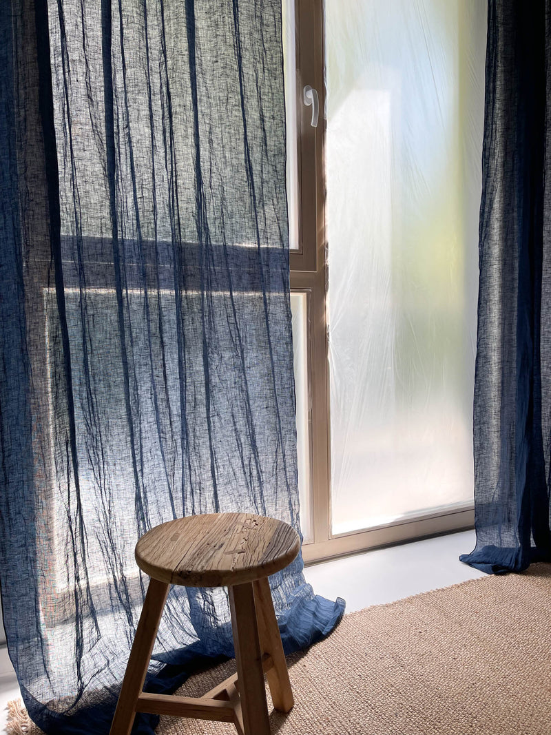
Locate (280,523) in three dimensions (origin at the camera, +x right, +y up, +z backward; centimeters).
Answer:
(1, -34, -116)

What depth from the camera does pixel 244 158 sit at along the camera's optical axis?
4.85ft

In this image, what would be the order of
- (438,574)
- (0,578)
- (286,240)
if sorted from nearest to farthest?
(0,578), (286,240), (438,574)

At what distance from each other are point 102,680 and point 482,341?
5.33ft

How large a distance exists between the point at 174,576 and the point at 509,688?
923 millimetres

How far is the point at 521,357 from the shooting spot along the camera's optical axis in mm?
1990

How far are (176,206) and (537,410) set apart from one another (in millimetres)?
1501

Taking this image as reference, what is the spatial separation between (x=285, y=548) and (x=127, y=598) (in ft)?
1.83

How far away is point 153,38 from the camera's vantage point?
53.0 inches

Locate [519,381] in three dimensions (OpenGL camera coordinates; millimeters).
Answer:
(909, -51, -1999)

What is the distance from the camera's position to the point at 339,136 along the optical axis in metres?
1.87

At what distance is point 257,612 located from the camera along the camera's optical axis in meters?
1.16

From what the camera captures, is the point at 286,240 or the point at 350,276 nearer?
the point at 286,240

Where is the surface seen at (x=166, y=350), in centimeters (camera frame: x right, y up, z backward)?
(-28, 4, -139)

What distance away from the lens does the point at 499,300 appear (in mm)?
2006

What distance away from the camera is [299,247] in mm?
1819

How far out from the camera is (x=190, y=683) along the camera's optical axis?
53.1 inches

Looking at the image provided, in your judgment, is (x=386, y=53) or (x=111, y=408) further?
(x=386, y=53)

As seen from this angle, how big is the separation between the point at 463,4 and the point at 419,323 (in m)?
1.22

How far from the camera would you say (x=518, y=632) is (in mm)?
1538

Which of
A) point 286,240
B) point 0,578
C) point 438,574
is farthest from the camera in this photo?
point 438,574

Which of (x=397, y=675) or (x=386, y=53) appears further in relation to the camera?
(x=386, y=53)

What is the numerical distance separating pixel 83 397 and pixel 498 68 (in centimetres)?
182
